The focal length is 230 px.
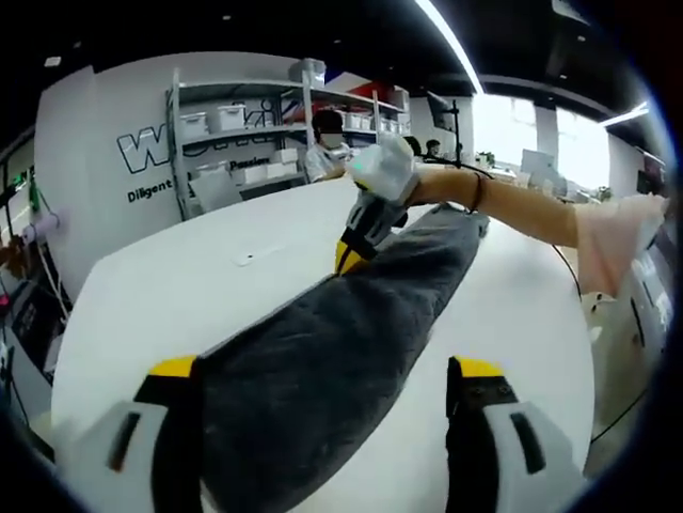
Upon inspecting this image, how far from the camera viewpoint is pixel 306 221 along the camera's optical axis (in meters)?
0.589

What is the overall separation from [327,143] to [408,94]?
4253mm

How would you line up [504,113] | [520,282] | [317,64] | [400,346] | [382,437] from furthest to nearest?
[504,113], [317,64], [520,282], [400,346], [382,437]

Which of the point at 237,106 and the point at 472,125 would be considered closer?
the point at 237,106

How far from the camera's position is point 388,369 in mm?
164

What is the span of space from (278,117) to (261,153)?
27.28 inches

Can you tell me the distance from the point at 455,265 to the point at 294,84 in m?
2.931

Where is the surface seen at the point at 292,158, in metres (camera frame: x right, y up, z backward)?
(-0.540, 1.211, -2.545)

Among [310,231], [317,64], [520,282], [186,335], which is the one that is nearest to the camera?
[186,335]

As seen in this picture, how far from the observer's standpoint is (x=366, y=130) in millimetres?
3474

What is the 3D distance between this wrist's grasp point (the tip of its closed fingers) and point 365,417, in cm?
6.9

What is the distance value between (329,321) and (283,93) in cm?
339.4

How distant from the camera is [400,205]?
0.273 metres

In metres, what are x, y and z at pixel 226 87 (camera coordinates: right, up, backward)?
(-1.196, 1.847, -1.695)

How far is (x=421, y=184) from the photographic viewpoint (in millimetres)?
276

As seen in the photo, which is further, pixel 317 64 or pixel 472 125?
pixel 472 125

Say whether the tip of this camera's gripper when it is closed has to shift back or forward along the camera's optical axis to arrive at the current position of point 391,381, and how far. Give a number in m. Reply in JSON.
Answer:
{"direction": "forward", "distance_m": 0.031}

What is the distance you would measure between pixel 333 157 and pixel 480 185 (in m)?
1.628

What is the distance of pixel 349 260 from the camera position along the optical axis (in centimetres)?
32.1

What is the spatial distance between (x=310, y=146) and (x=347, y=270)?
8.851 ft

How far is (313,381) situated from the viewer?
159 mm

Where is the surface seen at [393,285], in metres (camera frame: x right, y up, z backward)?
(0.068, -0.035, -0.265)

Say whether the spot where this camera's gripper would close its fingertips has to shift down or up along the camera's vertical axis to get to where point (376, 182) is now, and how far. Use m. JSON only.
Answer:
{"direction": "up", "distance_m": 0.135}

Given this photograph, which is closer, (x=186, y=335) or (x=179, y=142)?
(x=186, y=335)

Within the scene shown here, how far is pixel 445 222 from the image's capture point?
0.454m

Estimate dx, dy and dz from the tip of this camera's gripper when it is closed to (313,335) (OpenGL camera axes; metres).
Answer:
(-0.020, -0.024, -0.080)

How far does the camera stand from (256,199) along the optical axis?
97.5 cm
